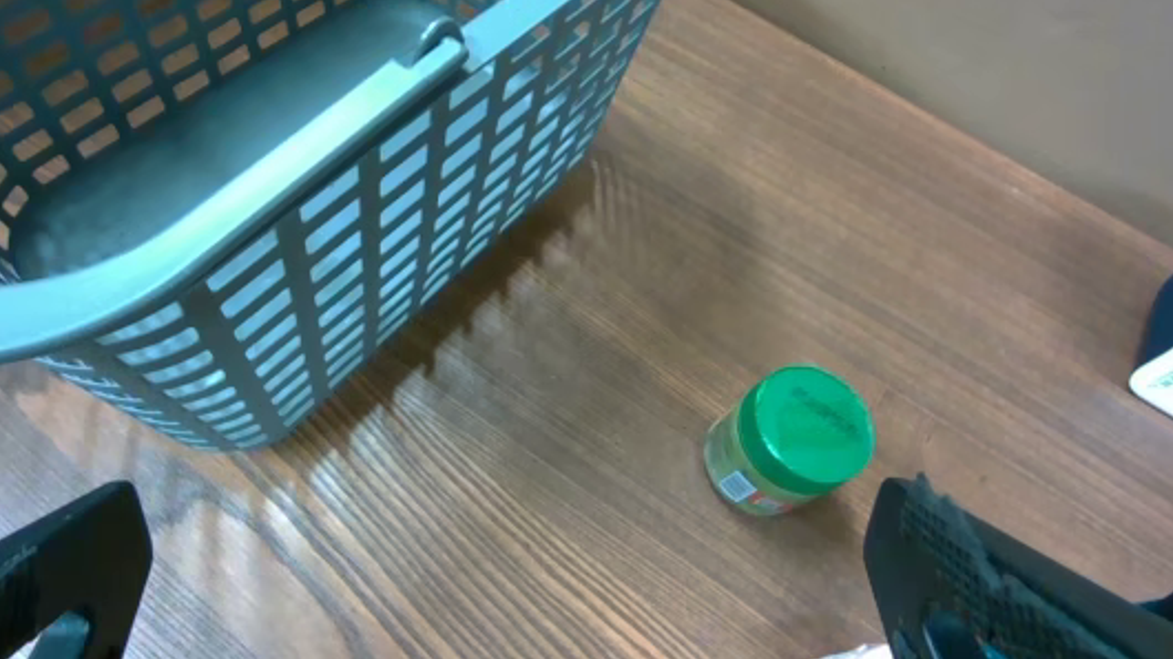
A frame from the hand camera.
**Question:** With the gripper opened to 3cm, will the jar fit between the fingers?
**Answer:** no

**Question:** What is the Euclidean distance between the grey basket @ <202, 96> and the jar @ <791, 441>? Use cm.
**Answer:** 45.8cm

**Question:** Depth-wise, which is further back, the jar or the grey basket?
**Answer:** the grey basket

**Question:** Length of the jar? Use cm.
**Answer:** 9.5cm

